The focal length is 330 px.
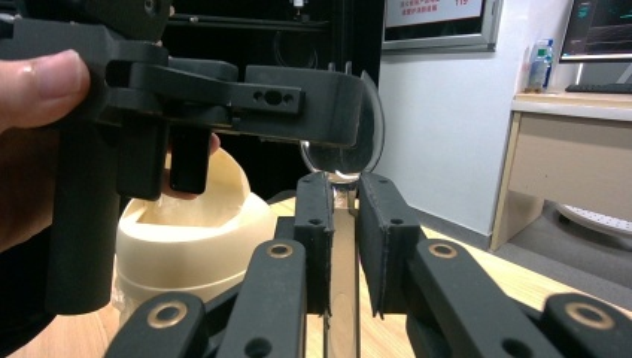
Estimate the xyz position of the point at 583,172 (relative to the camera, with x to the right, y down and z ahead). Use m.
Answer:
(1.004, -0.024, 1.203)

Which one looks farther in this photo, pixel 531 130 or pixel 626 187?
pixel 531 130

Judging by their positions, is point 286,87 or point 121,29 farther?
point 121,29

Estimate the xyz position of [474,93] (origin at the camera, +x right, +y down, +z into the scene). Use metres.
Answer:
(0.701, -0.376, 1.420)

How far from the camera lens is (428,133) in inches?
65.38

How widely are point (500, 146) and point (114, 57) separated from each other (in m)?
1.556

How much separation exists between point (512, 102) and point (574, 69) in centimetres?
62.1

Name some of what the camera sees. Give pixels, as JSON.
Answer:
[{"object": "clear plastic spoon", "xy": [339, 157]}]

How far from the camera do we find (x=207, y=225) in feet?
0.781

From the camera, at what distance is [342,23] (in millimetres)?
1489

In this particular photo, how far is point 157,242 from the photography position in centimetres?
22.2

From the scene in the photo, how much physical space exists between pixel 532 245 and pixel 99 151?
6.084ft

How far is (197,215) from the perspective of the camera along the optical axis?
0.246 metres

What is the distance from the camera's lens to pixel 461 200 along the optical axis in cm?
160.4

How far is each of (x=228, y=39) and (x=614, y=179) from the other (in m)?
1.561

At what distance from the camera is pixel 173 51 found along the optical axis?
125.1 centimetres

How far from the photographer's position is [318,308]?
0.079 metres

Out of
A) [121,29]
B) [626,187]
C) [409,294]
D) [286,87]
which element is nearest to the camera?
[409,294]
